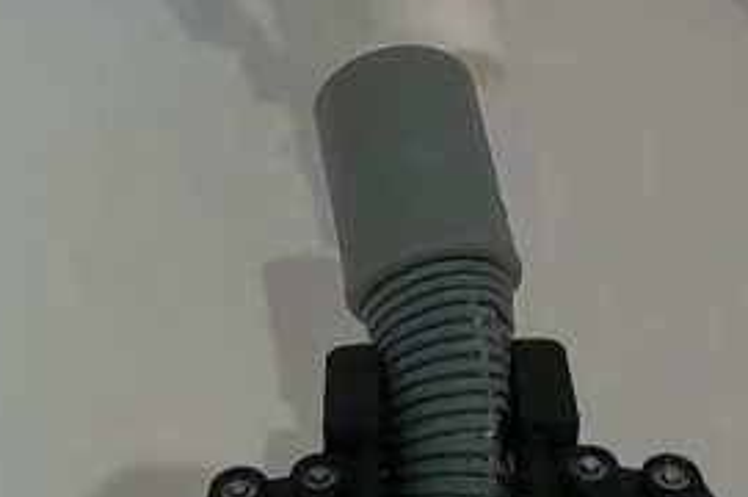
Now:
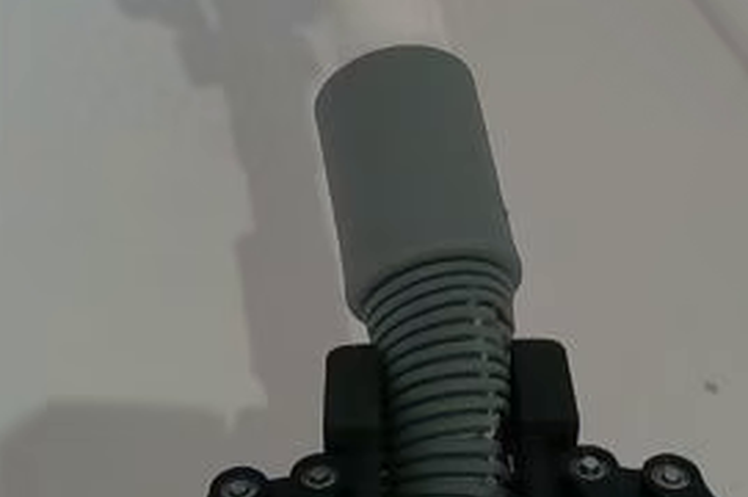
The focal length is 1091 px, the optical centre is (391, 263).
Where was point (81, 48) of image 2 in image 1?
[152, 71]
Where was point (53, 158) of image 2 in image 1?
[129, 173]
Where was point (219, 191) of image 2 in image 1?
[284, 201]
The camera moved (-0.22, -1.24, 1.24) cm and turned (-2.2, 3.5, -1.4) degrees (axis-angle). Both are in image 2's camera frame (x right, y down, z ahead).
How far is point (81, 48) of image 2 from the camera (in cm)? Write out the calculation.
Match in image 1: (152, 71)
Lens distortion: small
Corrected for the turn = (152, 71) rotated by (2.2, -3.5, 1.4) degrees = (84, 17)
Disparity in y = 17 - 48 = -31 px
Pixels from centre = 17 - 263 = -246 px
Depth = (focal length * move down - pixels from centre * move ahead) / disparity = (1091 * (-1.24) - (-246) * 1.24) / (-31) = (-1352.84 - (-305.04)) / (-31) = -1047.8 / (-31) = 33.8 cm
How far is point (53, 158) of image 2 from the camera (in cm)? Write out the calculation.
Match in image 1: (129, 173)
Lens distortion: small
Corrected for the turn = (129, 173) rotated by (2.2, -3.5, 1.4) degrees = (59, 121)
Disparity in y = 121 - 158 = -37 px
Pixels from centre = 121 - 263 = -142 px
Depth = (focal length * move down - pixels from centre * move ahead) / disparity = (1091 * (-1.24) - (-142) * 1.24) / (-37) = (-1352.84 - (-176.08)) / (-37) = -1176.76 / (-37) = 31.8 cm
